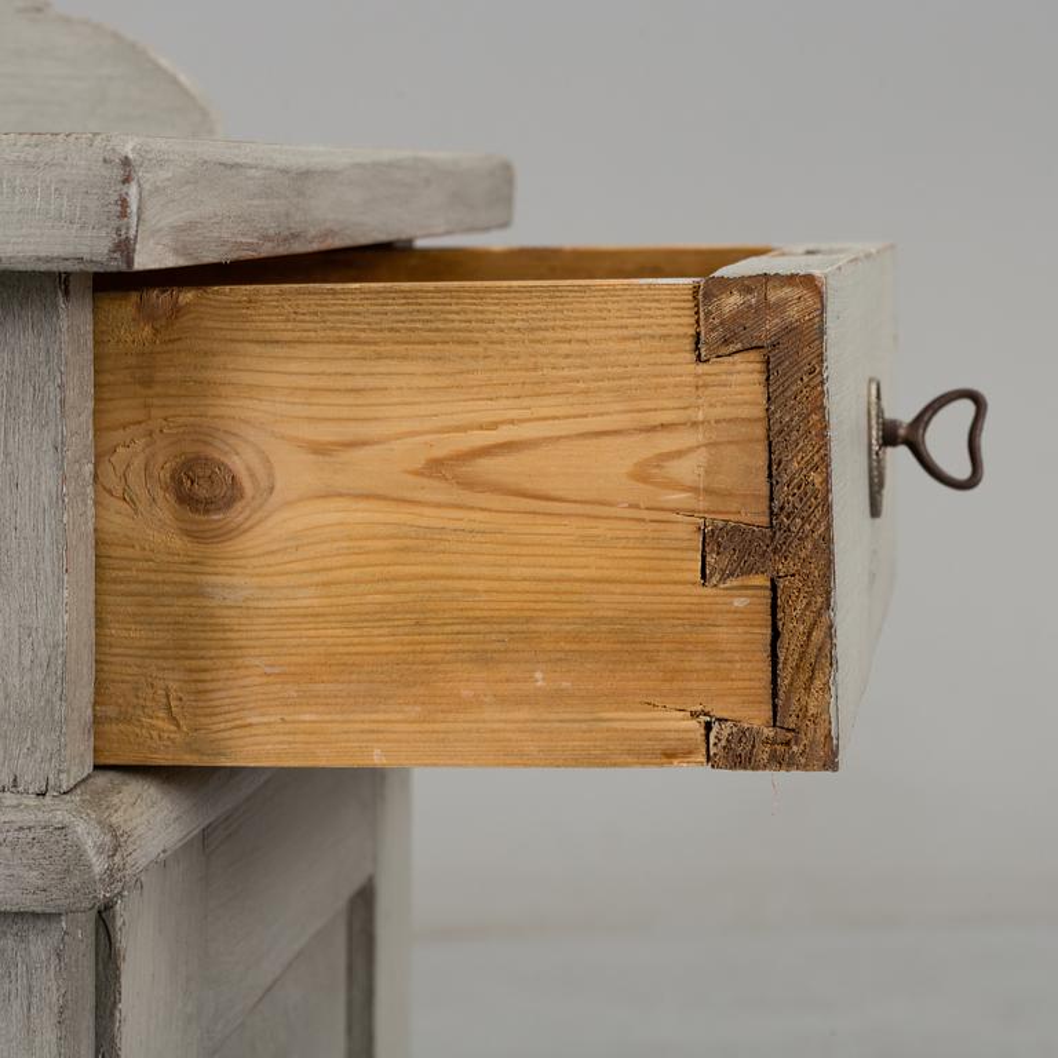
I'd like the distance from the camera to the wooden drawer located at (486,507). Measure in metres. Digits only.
0.825
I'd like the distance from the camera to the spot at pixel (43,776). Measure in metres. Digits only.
0.820
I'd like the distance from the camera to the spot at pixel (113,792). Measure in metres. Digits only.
0.831
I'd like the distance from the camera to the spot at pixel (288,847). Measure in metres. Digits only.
1.034
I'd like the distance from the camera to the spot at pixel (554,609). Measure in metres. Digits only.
0.826
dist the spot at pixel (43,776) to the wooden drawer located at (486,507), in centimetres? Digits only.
13.8
